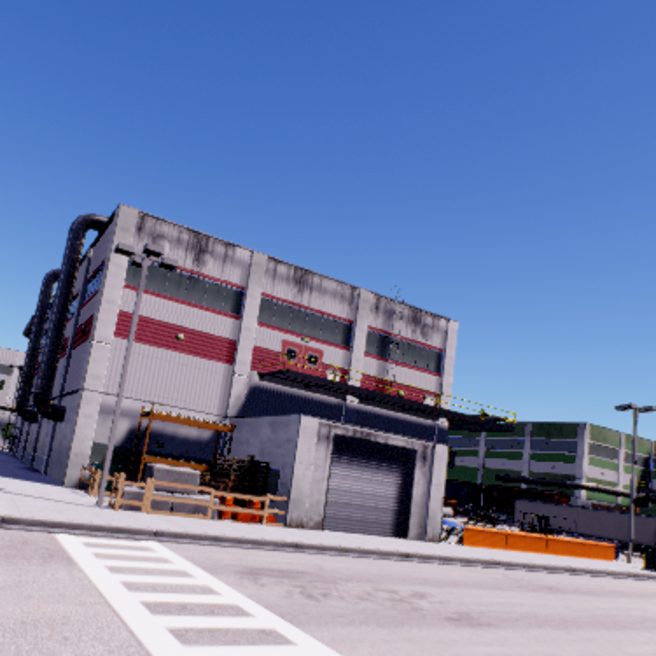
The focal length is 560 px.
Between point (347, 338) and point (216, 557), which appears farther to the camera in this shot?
point (347, 338)

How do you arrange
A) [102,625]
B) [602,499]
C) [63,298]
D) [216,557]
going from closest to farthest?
1. [102,625]
2. [216,557]
3. [63,298]
4. [602,499]

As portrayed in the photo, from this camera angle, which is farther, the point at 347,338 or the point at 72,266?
the point at 347,338

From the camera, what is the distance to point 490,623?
12.0 m

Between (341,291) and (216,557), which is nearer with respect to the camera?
(216,557)

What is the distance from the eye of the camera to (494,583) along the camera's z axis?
18482mm

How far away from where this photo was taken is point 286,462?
79.9 ft

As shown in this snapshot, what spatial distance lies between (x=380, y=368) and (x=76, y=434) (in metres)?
19.9

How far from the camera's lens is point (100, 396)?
88.8ft

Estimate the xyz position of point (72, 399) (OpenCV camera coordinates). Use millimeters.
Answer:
(-14450, 4073, 29791)

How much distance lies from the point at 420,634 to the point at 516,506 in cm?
6036

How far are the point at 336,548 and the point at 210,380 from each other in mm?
14358

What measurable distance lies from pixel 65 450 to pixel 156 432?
16.5ft

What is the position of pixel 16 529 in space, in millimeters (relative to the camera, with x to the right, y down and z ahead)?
(-8172, 5274, 13365)

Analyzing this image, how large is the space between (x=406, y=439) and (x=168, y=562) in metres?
17.0

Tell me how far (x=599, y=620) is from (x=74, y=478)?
22.3m

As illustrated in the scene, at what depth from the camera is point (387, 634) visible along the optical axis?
9568 millimetres

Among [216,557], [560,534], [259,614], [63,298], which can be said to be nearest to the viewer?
[259,614]

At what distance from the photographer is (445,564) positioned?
70.5ft

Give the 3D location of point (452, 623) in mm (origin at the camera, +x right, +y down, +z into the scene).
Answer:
(2503, 6100, 11327)

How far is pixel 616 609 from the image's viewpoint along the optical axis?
1719 centimetres

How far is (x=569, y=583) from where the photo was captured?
22.1 metres

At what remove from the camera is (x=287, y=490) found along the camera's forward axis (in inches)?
931
